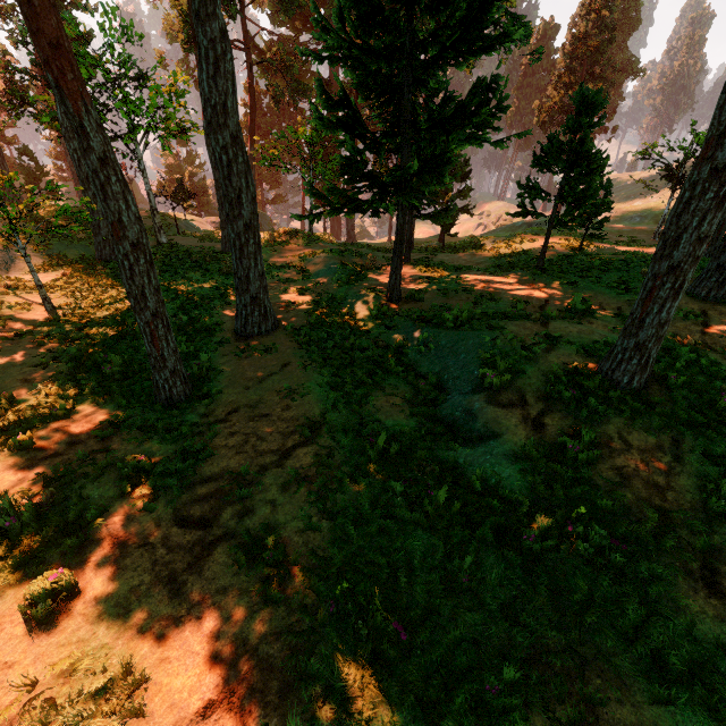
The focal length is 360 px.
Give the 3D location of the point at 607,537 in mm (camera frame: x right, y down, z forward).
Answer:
(3291, 2344, 4887)

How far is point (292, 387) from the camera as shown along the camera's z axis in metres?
8.97

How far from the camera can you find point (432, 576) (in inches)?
191

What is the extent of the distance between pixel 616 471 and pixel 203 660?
6390mm

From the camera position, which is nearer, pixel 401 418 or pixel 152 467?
pixel 152 467

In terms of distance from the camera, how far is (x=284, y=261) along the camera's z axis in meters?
20.3

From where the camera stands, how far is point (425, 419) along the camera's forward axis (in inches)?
314

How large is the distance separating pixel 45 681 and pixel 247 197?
10096 mm

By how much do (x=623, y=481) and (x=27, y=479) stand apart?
10141 millimetres

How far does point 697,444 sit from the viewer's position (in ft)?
20.3

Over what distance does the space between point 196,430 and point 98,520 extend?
241 centimetres

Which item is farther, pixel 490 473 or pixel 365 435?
pixel 365 435

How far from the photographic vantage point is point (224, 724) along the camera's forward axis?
144 inches

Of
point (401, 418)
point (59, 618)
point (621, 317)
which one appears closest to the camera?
point (59, 618)

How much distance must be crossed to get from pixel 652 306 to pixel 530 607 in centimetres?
537

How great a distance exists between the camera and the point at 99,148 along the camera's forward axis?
5992mm

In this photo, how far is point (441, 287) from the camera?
48.4 ft

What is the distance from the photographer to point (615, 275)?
44.8ft

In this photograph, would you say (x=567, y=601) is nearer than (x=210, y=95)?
Yes

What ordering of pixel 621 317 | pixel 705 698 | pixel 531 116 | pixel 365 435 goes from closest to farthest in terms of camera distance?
1. pixel 705 698
2. pixel 365 435
3. pixel 621 317
4. pixel 531 116

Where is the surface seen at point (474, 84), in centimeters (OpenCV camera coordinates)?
(262, -653, 852)

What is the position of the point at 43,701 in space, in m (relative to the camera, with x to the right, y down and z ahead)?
(-3.36, 3.56, 3.82)

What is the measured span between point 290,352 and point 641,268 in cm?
1332
